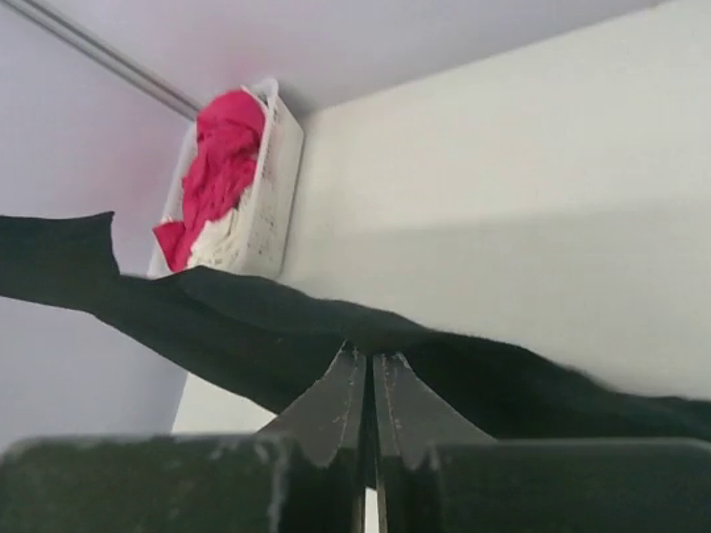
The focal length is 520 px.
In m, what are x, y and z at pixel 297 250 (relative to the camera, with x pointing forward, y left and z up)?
(0.806, 0.092, 0.026)

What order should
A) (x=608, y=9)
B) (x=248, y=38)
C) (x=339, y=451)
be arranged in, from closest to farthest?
(x=339, y=451)
(x=608, y=9)
(x=248, y=38)

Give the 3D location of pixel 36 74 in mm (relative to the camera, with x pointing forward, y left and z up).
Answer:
(796, 486, 292)

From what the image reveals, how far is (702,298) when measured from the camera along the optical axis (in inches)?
17.41

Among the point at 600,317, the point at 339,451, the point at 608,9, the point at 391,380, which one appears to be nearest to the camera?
the point at 339,451

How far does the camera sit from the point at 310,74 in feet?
2.649

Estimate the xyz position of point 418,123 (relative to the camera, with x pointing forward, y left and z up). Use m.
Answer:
(0.746, -0.091, 0.208)

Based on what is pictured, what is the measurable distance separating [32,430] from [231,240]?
0.419 metres

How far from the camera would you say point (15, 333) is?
2.514 ft

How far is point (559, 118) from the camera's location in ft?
1.984

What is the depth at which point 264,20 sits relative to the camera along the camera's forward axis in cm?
71.2

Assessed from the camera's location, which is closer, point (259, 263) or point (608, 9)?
point (608, 9)

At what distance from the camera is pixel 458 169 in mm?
668

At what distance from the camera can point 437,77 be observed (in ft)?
2.480

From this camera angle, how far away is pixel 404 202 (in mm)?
704

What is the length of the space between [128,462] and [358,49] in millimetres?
769

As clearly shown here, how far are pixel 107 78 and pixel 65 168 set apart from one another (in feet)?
0.579

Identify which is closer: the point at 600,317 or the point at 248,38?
the point at 600,317

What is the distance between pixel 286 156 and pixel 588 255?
49.8cm

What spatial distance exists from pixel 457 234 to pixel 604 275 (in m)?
0.185

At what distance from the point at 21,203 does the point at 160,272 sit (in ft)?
0.736

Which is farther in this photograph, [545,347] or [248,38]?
[248,38]

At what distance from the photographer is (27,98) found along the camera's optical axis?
78.6 cm
